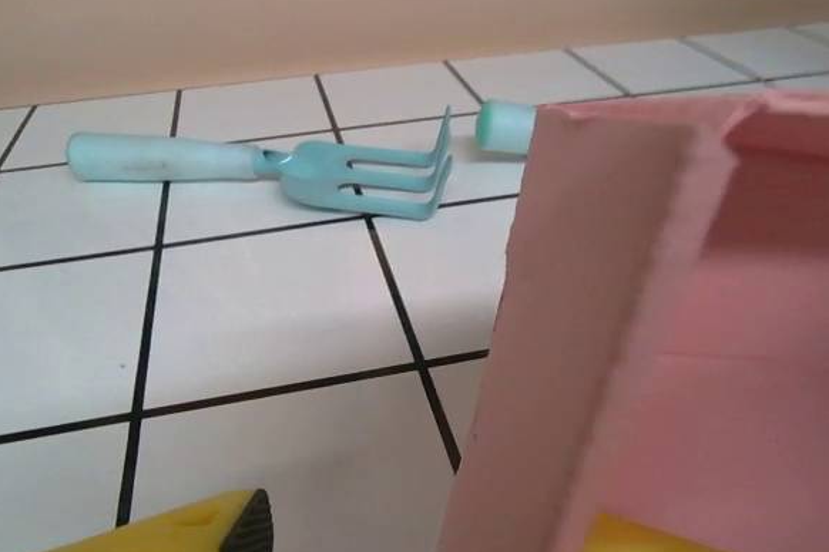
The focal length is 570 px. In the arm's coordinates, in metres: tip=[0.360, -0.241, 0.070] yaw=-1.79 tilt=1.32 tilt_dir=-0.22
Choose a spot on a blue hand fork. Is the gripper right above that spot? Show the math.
Blue hand fork: at (319, 174)
Spot straight below the gripper: below the picture
Offset right in the picture ≈ -0.032 m
Offset up in the picture ≈ 0.220 m
Picture right, in the arm's axes = (cos(yaw), sin(yaw)) = (cos(-1.79), sin(-1.79)) = (-0.217, -0.976)
Picture up, in the arm's axes = (-sin(yaw), cos(yaw)) = (0.976, -0.217)
Move = offset right * picture right + offset up * picture up = -0.032 * (-0.217, -0.976) + 0.220 * (0.976, -0.217) = (0.222, -0.017) m
New position = tip + move = (0.360, -0.241) + (0.222, -0.017) = (0.582, -0.258) m
Distance to move = sqrt(0.222^2 + (-0.017)^2) = 0.223 m
Lined up (within 0.02 m)? 0.223 >= 0.02, so no
